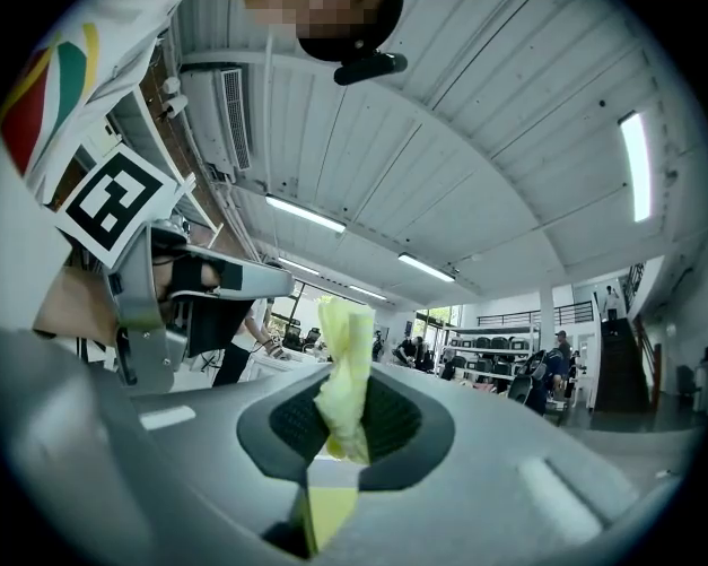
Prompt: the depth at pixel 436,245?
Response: Approx. 2.58 m

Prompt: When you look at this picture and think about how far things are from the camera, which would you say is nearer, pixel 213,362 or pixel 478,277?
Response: Pixel 213,362

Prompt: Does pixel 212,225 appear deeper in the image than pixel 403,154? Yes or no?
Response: Yes

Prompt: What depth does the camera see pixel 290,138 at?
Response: Approx. 1.47 m

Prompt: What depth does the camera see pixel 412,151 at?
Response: Approx. 1.35 m

